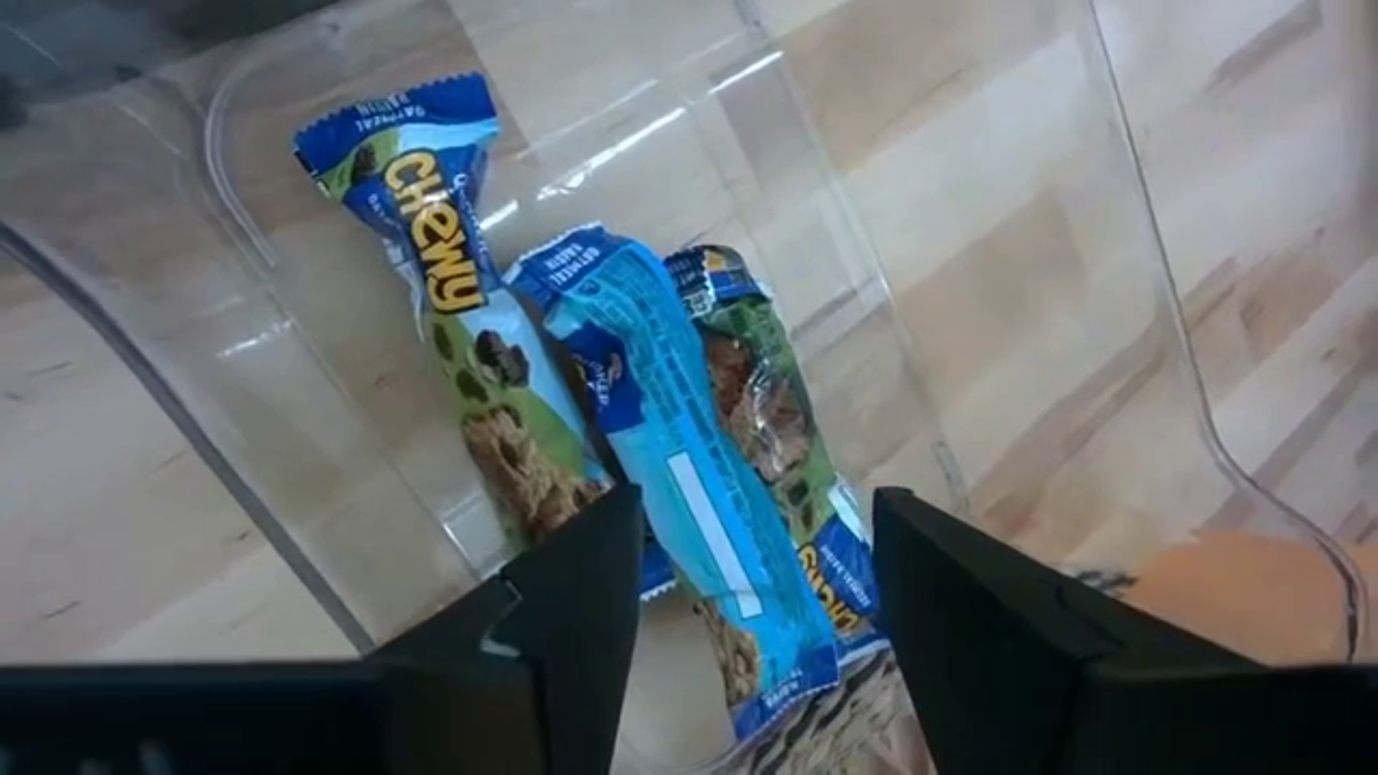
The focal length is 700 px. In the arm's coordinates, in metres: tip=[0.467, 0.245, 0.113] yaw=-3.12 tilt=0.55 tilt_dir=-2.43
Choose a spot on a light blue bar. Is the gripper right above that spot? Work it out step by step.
Light blue bar: pixel (687, 506)
Spot straight below the gripper: (632, 475)
Error right in the image ≈ 0.013 m
Error up in the image ≈ -0.008 m
Image right, in the arm's axes = (cos(yaw), sin(yaw)) = (cos(-3.12), sin(-3.12)) = (-1.000, -0.022)
Image up, in the arm's axes = (-sin(yaw), cos(yaw)) = (0.022, -1.000)
Move = error right × image right + error up × image up = 0.013 × (-1.000, -0.022) + (-0.008) × (0.022, -1.000) = (-0.013, 0.008) m
New position = tip + move = (0.467, 0.245) + (-0.013, 0.008) = (0.454, 0.253) m
Distance to move = √((-0.013)² + 0.008²) = 0.015 m
Lined up (within 0.02 m)? 0.015 < 0.02, so yes
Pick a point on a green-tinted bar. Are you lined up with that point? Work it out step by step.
Green-tinted bar: pixel (758, 410)
Spot straight below the gripper: (632, 475)
Error right in the image ≈ 0.035 m
Error up in the image ≈ 0.014 m
Image right, in the arm's axes = (cos(yaw), sin(yaw)) = (cos(-3.12), sin(-3.12)) = (-1.000, -0.022)
Image up, in the arm's axes = (-sin(yaw), cos(yaw)) = (0.022, -1.000)
Move = error right × image right + error up × image up = 0.035 × (-1.000, -0.022) + 0.014 × (0.022, -1.000) = (-0.035, -0.015) m
New position = tip + move = (0.467, 0.245) + (-0.035, -0.015) = (0.432, 0.230) m
Distance to move = √((-0.035)² + (-0.015)²) = 0.038 m
Lined up (within 0.02 m)? 0.038 ≥ 0.02, so no
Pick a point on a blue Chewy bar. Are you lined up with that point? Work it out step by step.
Blue Chewy bar: pixel (448, 323)
Spot straight below the gripper: (632, 475)
Error right in the image ≈ -0.040 m
Error up in the image ≈ 0.034 m
Image right, in the arm's axes = (cos(yaw), sin(yaw)) = (cos(-3.12), sin(-3.12)) = (-1.000, -0.022)
Image up, in the arm's axes = (-sin(yaw), cos(yaw)) = (0.022, -1.000)
Move = error right × image right + error up × image up = -0.040 × (-1.000, -0.022) + 0.034 × (0.022, -1.000) = (0.041, -0.033) m
New position = tip + move = (0.467, 0.245) + (0.041, -0.033) = (0.508, 0.212) m
Distance to move = √(0.041² + (-0.033)²) = 0.053 m
Lined up (within 0.02 m)? 0.053 ≥ 0.02, so no
